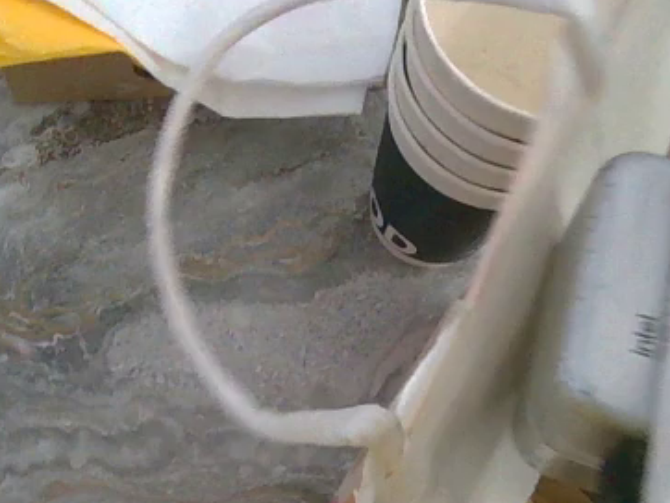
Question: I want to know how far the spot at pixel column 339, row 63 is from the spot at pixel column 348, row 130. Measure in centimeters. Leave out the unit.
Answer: 6.8

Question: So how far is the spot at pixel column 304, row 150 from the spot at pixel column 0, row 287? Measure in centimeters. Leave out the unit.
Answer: 16.5

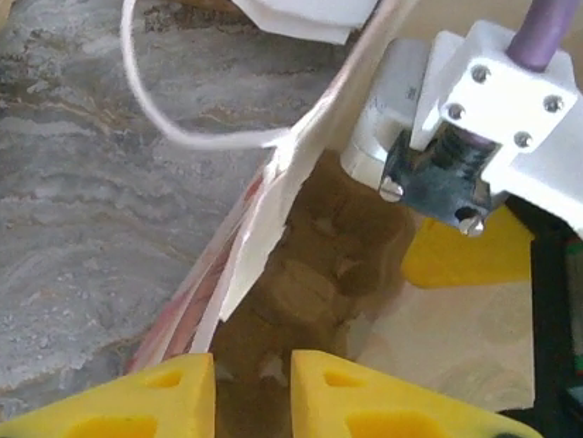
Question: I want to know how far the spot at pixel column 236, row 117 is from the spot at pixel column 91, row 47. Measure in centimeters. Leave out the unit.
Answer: 12.9

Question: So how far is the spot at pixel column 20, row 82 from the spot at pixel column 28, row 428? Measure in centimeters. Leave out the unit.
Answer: 39.4

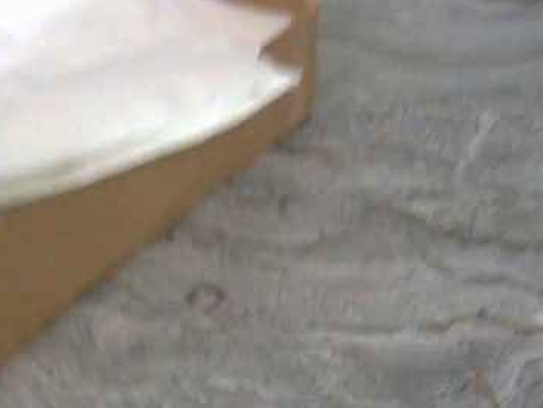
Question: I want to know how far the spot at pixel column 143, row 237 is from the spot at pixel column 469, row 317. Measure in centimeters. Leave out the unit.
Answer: 12.7

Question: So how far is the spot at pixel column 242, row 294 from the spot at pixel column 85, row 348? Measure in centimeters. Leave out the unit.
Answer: 6.0

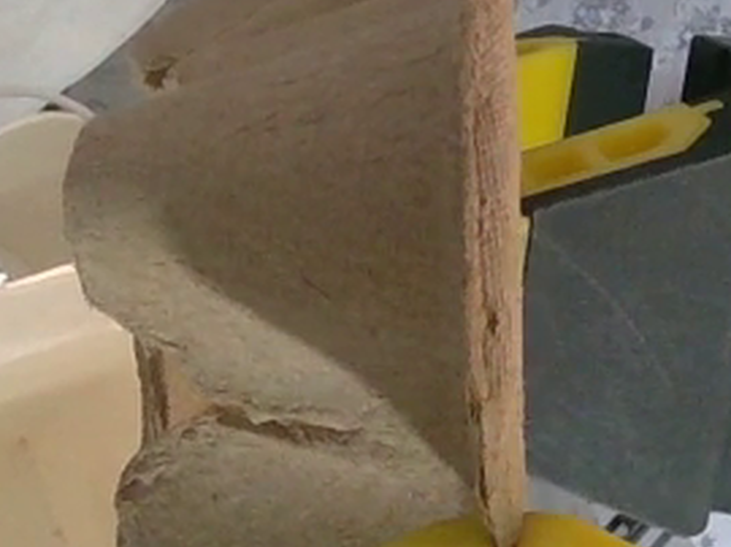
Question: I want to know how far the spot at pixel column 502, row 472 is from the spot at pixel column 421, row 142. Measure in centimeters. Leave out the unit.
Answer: 2.8

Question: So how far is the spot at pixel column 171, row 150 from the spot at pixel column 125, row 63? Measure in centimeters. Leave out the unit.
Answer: 61.0

